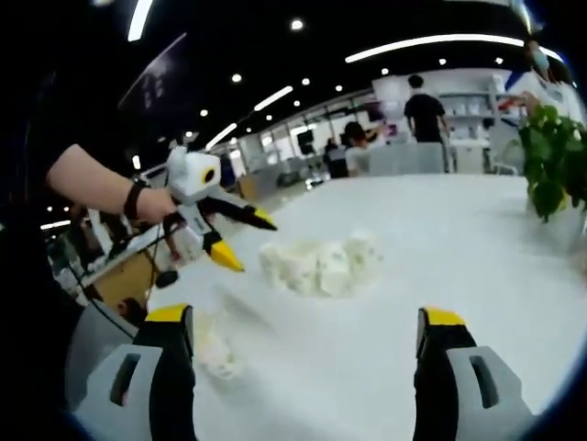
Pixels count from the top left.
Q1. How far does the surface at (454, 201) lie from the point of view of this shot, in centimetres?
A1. Its depth is about 49.2 centimetres.

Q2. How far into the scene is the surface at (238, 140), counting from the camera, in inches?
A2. Around 187.4 inches.

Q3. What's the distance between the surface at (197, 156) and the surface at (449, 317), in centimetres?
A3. Looks like 32.6 centimetres.

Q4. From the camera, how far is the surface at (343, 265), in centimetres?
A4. About 31.1 centimetres from the camera.

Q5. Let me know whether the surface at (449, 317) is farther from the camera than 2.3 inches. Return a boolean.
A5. True

